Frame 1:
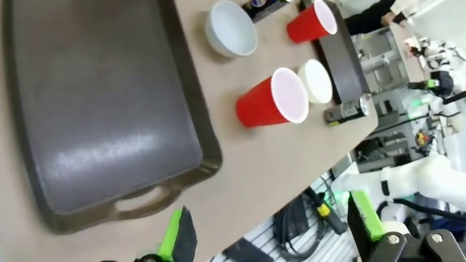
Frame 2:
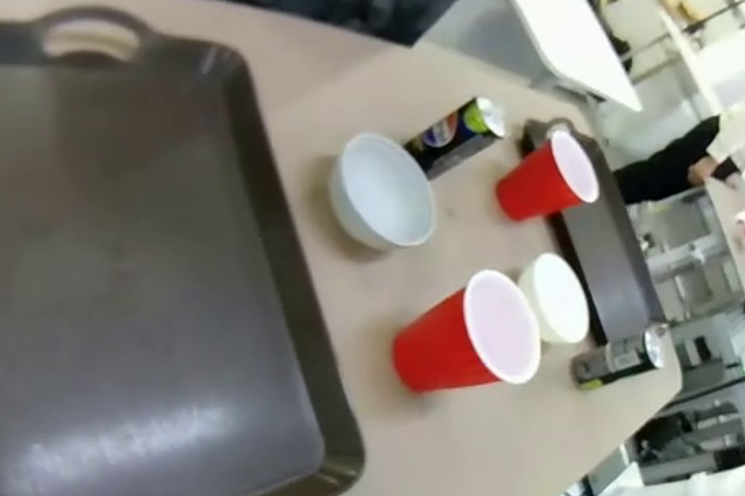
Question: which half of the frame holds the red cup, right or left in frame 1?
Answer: right

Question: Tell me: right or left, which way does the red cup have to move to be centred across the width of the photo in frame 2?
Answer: left

